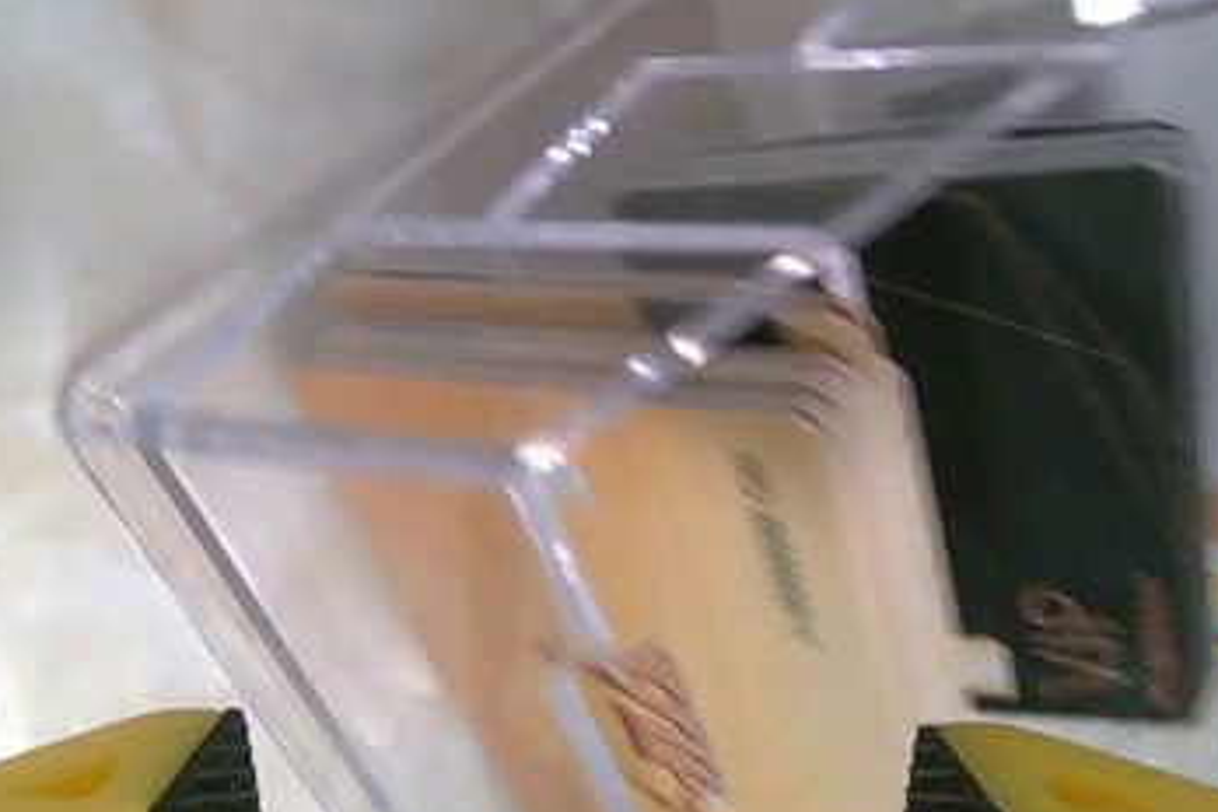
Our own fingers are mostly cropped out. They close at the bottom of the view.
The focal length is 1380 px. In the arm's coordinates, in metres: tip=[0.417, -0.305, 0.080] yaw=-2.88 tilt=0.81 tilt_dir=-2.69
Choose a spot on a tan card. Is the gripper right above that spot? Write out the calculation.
Tan card: pixel (771, 617)
Spot straight below the gripper: (134, 494)
Offset right in the picture ≈ 0.036 m
Offset up in the picture ≈ -0.008 m
Picture right, in the arm's axes = (cos(yaw), sin(yaw)) = (cos(-2.88), sin(-2.88)) = (-0.966, -0.259)
Picture up, in the arm's axes = (-sin(yaw), cos(yaw)) = (0.259, -0.966)
Move = offset right × picture right + offset up × picture up = 0.036 × (-0.966, -0.259) + (-0.008) × (0.259, -0.966) = (-0.037, -0.002) m
Target = tip + move = (0.417, -0.305) + (-0.037, -0.002) = (0.380, -0.307) m
Length of the move = √((-0.037)² + (-0.002)²) = 0.037 m
Lined up (within 0.02 m)? 0.037 ≥ 0.02, so no
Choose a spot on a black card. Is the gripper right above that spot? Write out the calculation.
Black card: pixel (1051, 442)
Spot straight below the gripper: (134, 494)
Offset right in the picture ≈ 0.073 m
Offset up in the picture ≈ 0.001 m
Picture right, in the arm's axes = (cos(yaw), sin(yaw)) = (cos(-2.88), sin(-2.88)) = (-0.966, -0.259)
Picture up, in the arm's axes = (-sin(yaw), cos(yaw)) = (0.259, -0.966)
Move = offset right × picture right + offset up × picture up = 0.073 × (-0.966, -0.259) + 0.001 × (0.259, -0.966) = (-0.070, -0.020) m
Target = tip + move = (0.417, -0.305) + (-0.070, -0.020) = (0.347, -0.325) m
Length of the move = √((-0.070)² + (-0.020)²) = 0.073 m
Lined up (within 0.02 m)? 0.073 ≥ 0.02, so no
